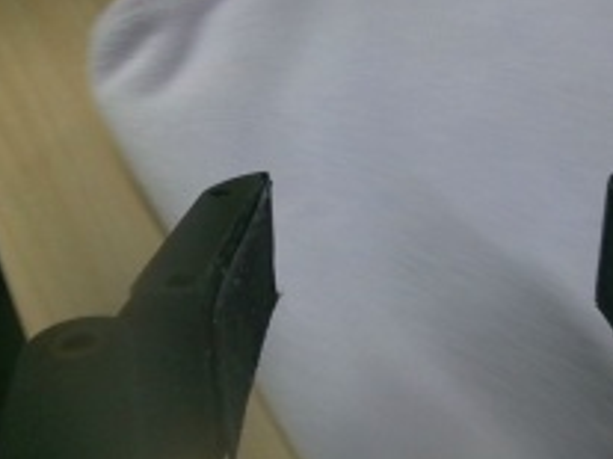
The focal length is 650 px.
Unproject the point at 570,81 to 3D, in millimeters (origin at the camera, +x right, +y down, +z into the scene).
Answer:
(73, -41, 168)

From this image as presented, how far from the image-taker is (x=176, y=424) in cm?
7.9

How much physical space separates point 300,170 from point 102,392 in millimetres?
123

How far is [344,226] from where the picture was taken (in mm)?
170

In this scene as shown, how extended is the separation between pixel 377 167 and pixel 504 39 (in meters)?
0.055

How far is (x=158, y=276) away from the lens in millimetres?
79

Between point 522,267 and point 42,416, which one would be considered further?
point 522,267

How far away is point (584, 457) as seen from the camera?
12.8 centimetres

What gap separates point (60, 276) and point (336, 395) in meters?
0.090

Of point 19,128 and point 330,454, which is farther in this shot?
point 19,128

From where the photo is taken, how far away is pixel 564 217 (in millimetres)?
152

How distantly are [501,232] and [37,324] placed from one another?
5.00 inches

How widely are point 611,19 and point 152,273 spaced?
154 millimetres

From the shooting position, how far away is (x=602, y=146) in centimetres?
15.7

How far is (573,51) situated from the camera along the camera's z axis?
0.171 m

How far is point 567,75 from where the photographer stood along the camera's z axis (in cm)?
16.9

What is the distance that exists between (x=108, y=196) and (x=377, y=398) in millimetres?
104

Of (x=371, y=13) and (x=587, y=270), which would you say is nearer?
(x=587, y=270)

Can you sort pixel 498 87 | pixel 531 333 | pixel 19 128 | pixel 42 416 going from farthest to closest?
pixel 19 128 → pixel 498 87 → pixel 531 333 → pixel 42 416

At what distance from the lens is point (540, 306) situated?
14.4cm

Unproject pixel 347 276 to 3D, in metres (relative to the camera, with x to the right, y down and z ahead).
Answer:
(0.011, 0.012, 0.163)

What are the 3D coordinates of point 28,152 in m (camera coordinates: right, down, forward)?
(-0.090, -0.026, 0.221)

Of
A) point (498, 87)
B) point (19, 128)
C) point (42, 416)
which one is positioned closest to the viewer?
point (42, 416)
